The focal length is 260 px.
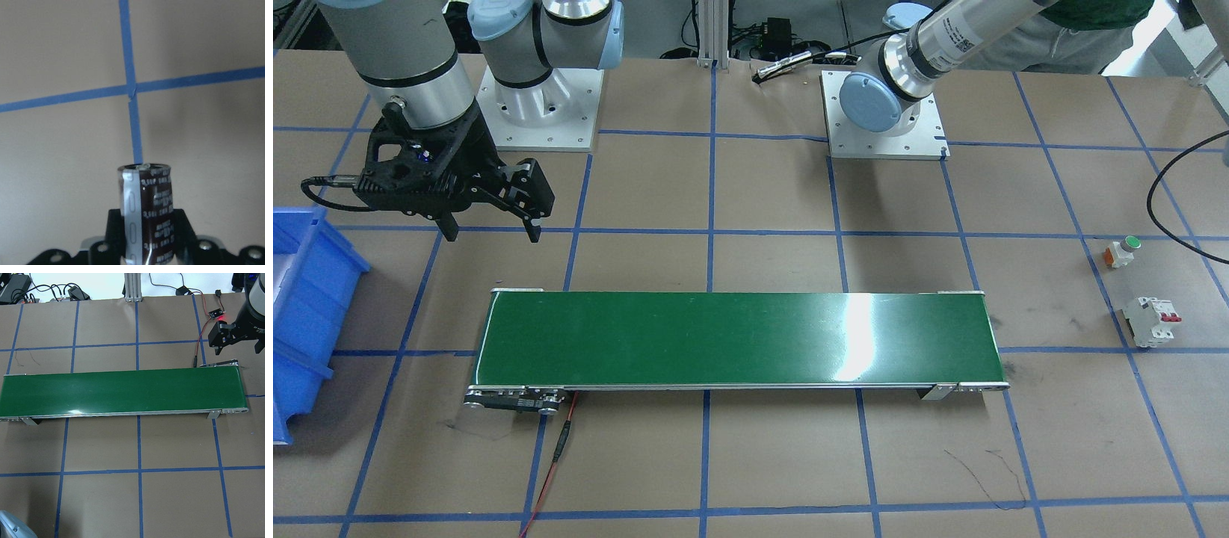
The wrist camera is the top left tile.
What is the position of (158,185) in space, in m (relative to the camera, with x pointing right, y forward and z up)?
(0.013, 0.133, -0.028)

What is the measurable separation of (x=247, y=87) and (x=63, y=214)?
23.8 centimetres

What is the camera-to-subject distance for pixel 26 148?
300mm

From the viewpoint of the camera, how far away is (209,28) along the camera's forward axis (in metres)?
0.229

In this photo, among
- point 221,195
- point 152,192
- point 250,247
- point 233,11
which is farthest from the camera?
point 221,195

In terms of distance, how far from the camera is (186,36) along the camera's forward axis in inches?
9.29

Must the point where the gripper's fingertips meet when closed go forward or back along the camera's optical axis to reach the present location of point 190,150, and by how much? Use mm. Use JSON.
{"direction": "forward", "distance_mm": 86}

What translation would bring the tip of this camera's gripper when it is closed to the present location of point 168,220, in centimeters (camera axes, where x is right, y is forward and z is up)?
(1.1, -2.5, 1.2)

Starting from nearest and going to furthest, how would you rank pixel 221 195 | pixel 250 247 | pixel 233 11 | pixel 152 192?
pixel 250 247, pixel 152 192, pixel 233 11, pixel 221 195

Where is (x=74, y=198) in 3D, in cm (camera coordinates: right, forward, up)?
(-6.7, 29.1, -7.6)

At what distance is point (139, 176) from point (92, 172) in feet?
0.518

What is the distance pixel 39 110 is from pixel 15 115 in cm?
3.4

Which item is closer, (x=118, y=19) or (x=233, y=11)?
(x=233, y=11)

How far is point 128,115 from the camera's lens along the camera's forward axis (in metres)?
0.260

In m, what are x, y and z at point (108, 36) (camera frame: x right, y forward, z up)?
(-0.024, 0.256, 0.097)

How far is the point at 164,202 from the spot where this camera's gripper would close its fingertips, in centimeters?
3.5

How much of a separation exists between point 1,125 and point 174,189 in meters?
0.217

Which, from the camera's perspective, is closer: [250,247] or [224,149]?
[250,247]

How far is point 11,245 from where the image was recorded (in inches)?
12.88

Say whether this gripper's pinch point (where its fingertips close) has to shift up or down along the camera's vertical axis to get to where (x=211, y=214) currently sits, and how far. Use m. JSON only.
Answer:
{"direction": "down", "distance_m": 0.021}

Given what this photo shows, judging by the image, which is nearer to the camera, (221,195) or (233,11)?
(233,11)

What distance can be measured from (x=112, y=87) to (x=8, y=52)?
0.134 metres

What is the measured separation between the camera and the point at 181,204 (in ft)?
0.841

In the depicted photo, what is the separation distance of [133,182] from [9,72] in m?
0.236

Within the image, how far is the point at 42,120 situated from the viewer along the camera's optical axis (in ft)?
0.951

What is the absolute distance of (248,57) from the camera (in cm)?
22.4

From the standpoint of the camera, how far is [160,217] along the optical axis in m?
0.133
